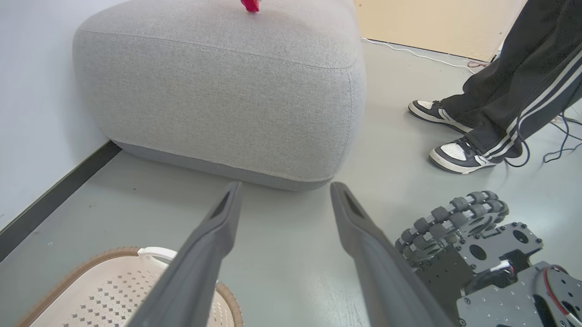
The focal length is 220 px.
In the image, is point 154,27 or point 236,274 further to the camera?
point 236,274

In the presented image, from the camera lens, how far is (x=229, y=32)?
33.3 centimetres

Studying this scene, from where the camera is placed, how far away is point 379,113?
3.012ft

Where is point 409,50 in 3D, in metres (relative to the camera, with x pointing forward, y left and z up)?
(1.690, -0.921, 0.831)

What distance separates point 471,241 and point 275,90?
359 mm

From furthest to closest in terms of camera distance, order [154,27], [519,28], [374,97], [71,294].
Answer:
[374,97]
[519,28]
[154,27]
[71,294]

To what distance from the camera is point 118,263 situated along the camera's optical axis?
0.872ft

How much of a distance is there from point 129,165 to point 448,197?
33.93 inches

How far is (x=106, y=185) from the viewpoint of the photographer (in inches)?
20.37

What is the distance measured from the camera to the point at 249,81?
33.2 cm

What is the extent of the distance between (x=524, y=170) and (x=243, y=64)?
38.96 inches

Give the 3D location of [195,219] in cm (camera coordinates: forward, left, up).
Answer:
(47.6, 20.4, -13.4)

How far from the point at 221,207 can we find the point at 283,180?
37.7 centimetres

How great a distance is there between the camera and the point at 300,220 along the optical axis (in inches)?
19.75

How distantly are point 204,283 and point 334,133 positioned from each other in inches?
12.93

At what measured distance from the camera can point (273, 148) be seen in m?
0.39

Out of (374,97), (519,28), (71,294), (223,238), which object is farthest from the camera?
(374,97)

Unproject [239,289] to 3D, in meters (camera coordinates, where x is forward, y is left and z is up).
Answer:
(0.385, 0.090, -0.231)

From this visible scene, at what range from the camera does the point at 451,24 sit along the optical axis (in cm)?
156.7

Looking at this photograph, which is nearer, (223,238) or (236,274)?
(223,238)

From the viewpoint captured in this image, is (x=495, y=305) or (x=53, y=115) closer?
(x=495, y=305)

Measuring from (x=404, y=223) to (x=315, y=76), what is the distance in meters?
0.41

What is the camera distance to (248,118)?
14.20 inches
